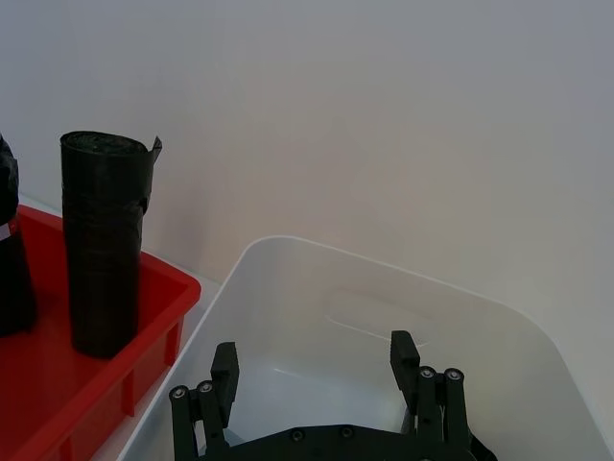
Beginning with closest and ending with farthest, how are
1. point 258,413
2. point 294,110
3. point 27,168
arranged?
point 258,413
point 294,110
point 27,168

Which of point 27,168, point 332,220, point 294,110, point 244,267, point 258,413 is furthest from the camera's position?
point 27,168

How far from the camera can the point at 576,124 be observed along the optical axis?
9.40 inches

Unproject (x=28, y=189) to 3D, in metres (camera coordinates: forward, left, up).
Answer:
(0.427, 0.316, 0.047)

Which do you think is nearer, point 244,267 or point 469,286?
point 244,267

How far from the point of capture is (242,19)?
27.6cm

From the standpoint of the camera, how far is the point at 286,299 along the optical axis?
261 millimetres

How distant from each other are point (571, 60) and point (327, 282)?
0.201 metres

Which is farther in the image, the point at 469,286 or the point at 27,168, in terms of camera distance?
the point at 27,168

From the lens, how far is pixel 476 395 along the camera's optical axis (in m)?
0.221

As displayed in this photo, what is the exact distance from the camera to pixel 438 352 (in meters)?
0.220

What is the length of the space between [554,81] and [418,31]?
9.0 cm

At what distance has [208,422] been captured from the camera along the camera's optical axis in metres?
0.120

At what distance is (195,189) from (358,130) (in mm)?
165

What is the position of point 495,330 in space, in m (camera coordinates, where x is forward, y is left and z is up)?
(0.205, -0.104, -0.055)

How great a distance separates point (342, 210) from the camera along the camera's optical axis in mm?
318

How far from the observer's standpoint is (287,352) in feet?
0.818

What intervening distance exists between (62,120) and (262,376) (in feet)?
1.041

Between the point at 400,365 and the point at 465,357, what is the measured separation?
3.54 inches

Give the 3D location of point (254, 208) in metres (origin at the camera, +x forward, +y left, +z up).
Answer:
(0.346, 0.046, 0.020)

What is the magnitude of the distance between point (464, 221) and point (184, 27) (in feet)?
0.866

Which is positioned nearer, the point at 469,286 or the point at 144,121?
the point at 469,286

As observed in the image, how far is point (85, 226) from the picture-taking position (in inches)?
8.87
